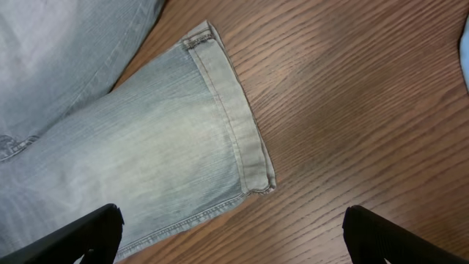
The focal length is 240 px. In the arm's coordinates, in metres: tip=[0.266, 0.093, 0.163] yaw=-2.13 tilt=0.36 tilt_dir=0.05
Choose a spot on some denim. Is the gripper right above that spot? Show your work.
Denim: pixel (152, 149)
Where the gripper would land: (266, 141)
Error right in the picture: about -0.144 m
Error up in the picture: about -0.016 m
Picture right, in the arm's axes = (cos(yaw), sin(yaw)) = (cos(-2.13), sin(-2.13)) = (-0.531, -0.848)
Picture up, in the arm's axes = (-sin(yaw), cos(yaw)) = (0.848, -0.531)
Move = error right * picture right + error up * picture up = -0.144 * (-0.531, -0.848) + (-0.016) * (0.848, -0.531) = (0.063, 0.131) m
New position = tip + move = (0.266, 0.093) + (0.063, 0.131) = (0.329, 0.224) m
Length of the move = sqrt(0.063^2 + 0.131^2) = 0.145 m
Lined up (within 0.02 m)? 0.145 >= 0.02, so no
